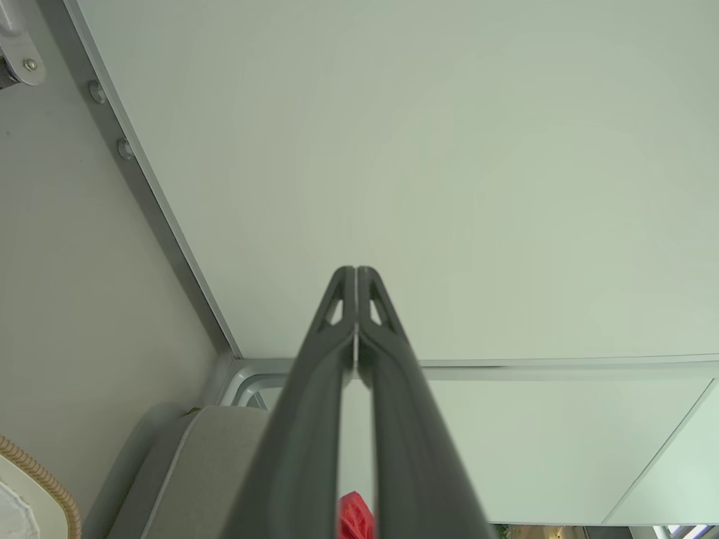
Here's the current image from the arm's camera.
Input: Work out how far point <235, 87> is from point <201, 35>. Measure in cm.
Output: Straight line: 7.8 cm.
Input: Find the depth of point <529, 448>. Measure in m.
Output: Approximately 1.087 m.
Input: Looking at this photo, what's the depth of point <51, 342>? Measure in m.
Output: The depth is 0.505 m.
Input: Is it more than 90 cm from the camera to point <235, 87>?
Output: no
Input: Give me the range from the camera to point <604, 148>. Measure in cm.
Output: Estimated at 53.8 cm.
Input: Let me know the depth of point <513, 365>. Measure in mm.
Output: 882 mm.
